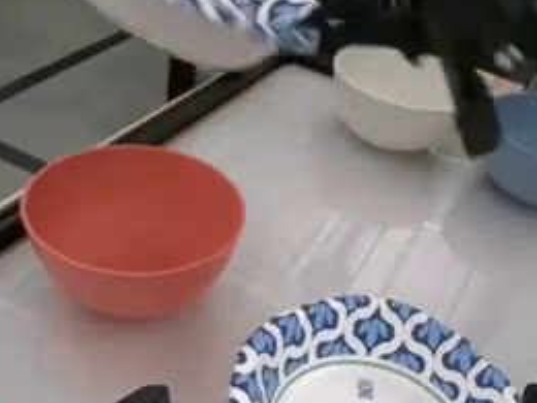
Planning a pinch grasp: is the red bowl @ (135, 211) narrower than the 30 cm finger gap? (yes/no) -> Yes.
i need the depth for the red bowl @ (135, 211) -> About 52.2 cm.
